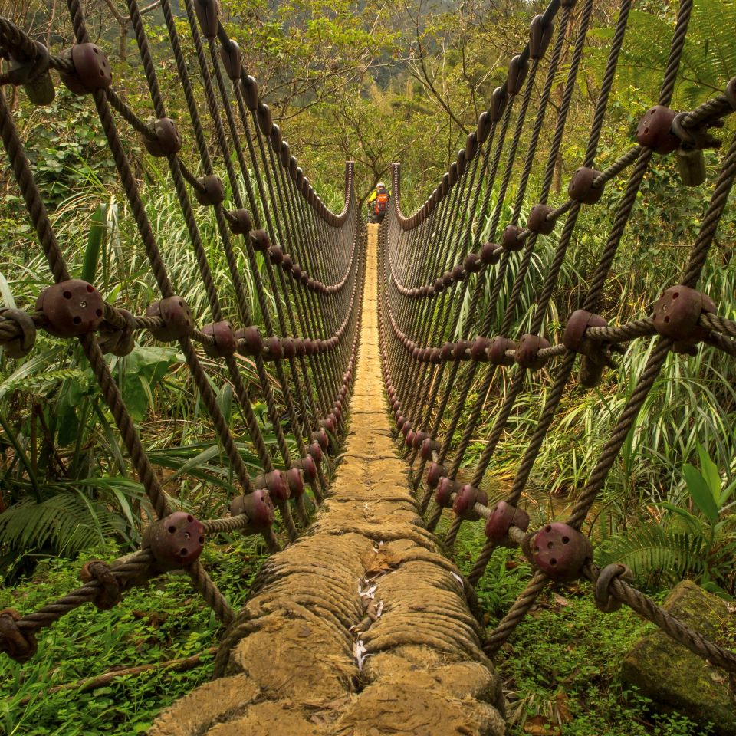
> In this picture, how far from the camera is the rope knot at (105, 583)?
1.36 meters.
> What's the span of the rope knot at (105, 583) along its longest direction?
Around 0.07 meters long.
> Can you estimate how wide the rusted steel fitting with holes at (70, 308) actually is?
About 0.08 meters, judging by the image.
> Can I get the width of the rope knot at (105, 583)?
Just about 0.04 meters.
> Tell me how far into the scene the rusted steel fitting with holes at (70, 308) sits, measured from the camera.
Around 1.31 meters.
